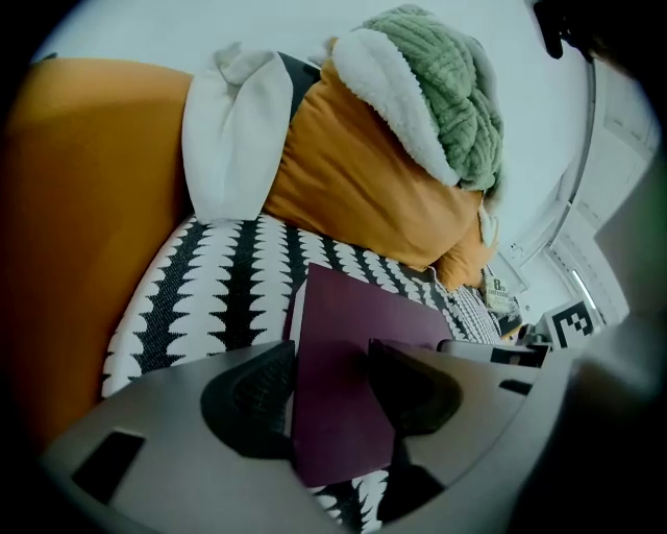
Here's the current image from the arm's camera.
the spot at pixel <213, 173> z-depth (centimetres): 13.6
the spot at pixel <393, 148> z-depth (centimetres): 18.4
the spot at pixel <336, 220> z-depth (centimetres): 26.4
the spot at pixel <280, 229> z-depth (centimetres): 25.0
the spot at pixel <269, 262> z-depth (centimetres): 19.3
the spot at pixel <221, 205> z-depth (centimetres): 17.3
